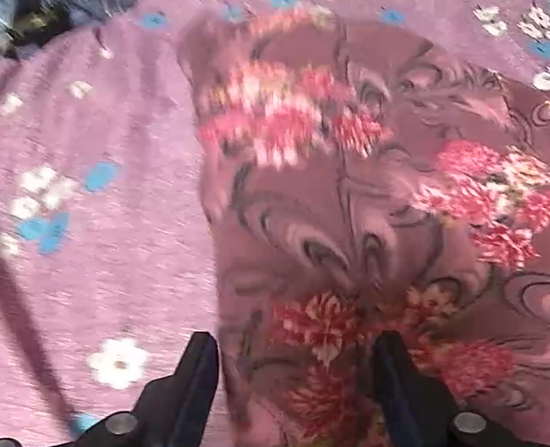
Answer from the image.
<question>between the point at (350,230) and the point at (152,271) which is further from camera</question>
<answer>the point at (152,271)</answer>
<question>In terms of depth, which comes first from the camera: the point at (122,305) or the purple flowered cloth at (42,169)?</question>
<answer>the point at (122,305)</answer>
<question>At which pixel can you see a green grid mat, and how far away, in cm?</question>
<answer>not in the image</answer>
